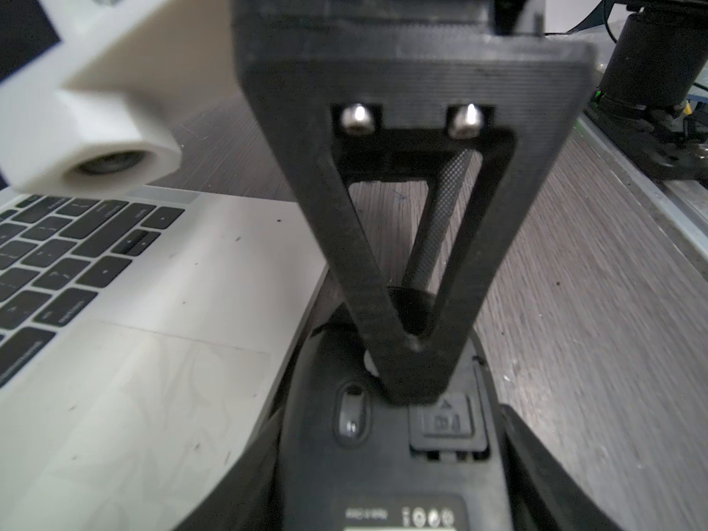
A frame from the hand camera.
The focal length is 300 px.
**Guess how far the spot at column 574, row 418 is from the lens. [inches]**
3.8

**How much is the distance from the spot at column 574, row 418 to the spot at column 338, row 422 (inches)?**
3.3

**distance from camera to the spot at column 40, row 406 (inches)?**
4.6

